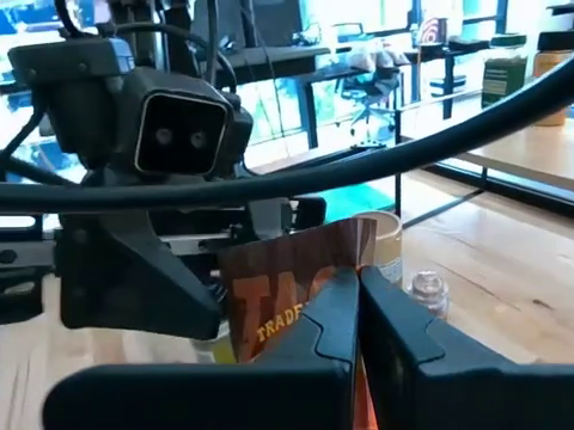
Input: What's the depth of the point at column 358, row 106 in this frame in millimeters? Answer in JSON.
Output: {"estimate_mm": 3772}
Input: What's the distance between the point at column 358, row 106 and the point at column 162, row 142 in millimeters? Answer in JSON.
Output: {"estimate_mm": 3808}
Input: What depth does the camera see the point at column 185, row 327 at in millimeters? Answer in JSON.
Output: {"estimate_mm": 140}
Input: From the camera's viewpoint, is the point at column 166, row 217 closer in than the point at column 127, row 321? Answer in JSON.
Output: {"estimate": false}
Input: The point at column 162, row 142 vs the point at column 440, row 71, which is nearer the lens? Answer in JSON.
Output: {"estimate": "point at column 162, row 142"}
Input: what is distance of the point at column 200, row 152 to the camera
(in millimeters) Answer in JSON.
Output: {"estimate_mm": 200}
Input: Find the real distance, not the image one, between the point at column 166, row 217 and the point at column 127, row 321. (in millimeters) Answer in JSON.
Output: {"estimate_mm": 56}
